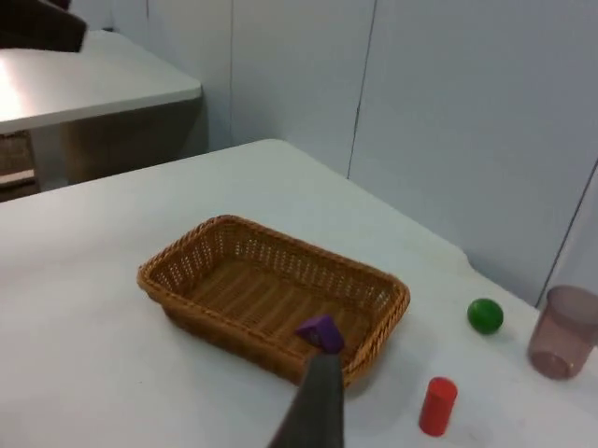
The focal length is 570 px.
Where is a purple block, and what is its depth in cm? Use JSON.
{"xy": [319, 330], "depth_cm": 66.4}
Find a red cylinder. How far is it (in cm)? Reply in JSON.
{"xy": [441, 396], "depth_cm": 56.6}
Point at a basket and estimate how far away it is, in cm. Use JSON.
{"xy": [237, 282], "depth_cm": 77.1}
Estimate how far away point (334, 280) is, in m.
0.74
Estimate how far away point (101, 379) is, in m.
0.62
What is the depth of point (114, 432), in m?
0.56
